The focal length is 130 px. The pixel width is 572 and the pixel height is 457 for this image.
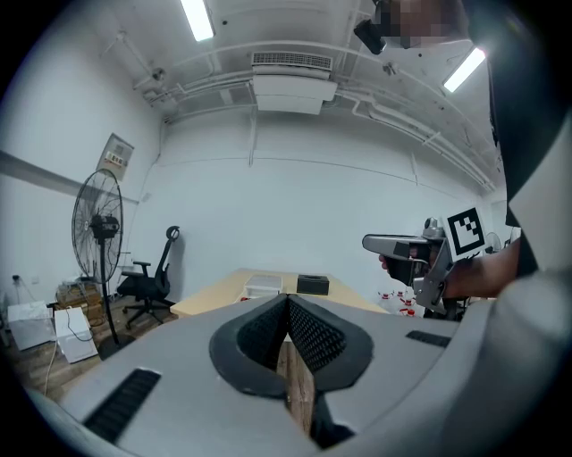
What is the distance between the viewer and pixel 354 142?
1.664 meters

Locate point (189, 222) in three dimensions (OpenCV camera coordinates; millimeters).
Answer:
(-1238, -67, 1499)

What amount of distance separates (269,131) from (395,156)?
78.76 inches

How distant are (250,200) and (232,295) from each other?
1126 mm

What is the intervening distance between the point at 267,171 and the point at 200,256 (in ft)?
4.356

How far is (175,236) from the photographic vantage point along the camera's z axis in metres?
1.344

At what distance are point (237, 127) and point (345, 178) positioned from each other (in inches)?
67.01

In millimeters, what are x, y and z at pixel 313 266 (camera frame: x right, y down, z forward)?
(304, 439, 1483)

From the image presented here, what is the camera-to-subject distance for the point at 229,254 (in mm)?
1474

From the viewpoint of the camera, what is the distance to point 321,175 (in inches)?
62.72

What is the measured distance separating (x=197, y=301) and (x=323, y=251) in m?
1.296

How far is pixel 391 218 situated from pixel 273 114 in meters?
2.274

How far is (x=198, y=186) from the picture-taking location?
154.7cm

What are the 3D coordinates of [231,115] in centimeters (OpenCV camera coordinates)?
(-87.0, -177.2, 166.8)

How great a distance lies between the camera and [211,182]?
155.4cm

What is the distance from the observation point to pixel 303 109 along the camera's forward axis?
1.432m

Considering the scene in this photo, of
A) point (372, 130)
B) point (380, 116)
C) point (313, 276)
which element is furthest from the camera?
point (372, 130)

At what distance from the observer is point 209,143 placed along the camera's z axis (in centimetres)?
161.3

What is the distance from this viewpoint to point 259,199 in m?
1.544

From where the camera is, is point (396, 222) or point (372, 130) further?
point (372, 130)

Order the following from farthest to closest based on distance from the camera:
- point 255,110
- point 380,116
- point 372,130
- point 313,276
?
point 372,130, point 255,110, point 380,116, point 313,276

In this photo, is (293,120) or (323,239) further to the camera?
(293,120)

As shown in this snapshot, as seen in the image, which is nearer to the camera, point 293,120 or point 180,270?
point 180,270
